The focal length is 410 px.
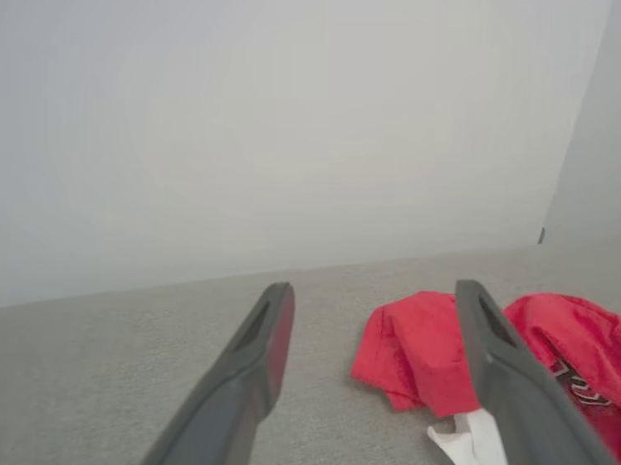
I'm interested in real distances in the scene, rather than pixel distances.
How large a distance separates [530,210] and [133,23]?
0.715 metres

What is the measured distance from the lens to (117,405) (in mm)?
331

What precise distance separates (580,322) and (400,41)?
437mm

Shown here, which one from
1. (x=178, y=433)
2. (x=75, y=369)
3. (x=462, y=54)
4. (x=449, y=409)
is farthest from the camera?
(x=462, y=54)

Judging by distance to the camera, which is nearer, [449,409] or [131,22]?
[449,409]

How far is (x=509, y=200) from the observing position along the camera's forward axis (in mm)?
732

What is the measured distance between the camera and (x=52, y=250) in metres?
0.587

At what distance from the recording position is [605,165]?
73.4cm

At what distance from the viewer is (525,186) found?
2.378 feet

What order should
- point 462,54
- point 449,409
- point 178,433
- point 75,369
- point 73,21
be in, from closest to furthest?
1. point 178,433
2. point 449,409
3. point 75,369
4. point 73,21
5. point 462,54

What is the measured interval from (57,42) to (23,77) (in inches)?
2.13

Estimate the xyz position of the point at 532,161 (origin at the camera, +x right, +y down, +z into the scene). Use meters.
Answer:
(0.407, -0.132, 0.699)

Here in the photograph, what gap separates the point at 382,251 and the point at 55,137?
0.486m

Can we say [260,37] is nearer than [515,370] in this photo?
No

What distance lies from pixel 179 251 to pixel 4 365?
0.890ft

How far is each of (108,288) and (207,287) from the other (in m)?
0.247

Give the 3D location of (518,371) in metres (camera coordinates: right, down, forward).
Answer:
(0.037, 0.025, 0.069)

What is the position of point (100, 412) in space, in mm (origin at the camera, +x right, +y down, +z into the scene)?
(-153, 133, 326)

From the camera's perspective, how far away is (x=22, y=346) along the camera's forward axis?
40.3cm

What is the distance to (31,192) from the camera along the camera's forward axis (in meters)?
0.545

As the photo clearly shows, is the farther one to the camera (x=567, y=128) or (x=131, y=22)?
(x=567, y=128)

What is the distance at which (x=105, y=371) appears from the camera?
363 mm

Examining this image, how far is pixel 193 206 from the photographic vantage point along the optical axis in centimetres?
60.0
